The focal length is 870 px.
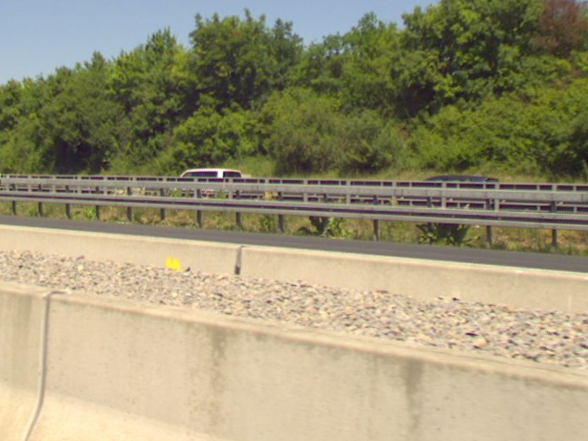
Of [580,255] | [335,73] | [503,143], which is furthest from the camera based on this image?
[335,73]

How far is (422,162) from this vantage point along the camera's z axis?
4882cm

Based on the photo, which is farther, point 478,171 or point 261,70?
point 261,70

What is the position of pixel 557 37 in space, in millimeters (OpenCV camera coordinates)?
(14058, -9717, 48782)

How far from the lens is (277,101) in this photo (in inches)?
2299

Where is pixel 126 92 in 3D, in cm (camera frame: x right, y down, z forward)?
(-1408, -1042, 7166)

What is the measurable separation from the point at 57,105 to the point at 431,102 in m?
33.7

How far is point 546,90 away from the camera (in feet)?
152

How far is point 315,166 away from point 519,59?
508 inches

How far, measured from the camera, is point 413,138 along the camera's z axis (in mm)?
50562

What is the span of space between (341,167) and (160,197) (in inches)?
1137

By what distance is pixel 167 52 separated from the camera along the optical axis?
7128 centimetres

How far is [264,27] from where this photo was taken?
63544 mm

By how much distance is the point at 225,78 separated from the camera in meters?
59.7

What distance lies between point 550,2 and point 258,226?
30053 mm

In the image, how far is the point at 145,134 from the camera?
213 ft

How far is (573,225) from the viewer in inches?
705

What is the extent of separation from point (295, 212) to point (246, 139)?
38.8 metres

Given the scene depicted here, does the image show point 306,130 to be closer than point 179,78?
Yes

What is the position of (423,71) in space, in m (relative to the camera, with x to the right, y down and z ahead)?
(7.27, -8.30, 50.40)

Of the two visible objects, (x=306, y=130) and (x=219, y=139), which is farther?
(x=219, y=139)

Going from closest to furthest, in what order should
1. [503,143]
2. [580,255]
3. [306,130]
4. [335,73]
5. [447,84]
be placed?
[580,255]
[503,143]
[447,84]
[306,130]
[335,73]

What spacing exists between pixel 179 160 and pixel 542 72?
26.0m
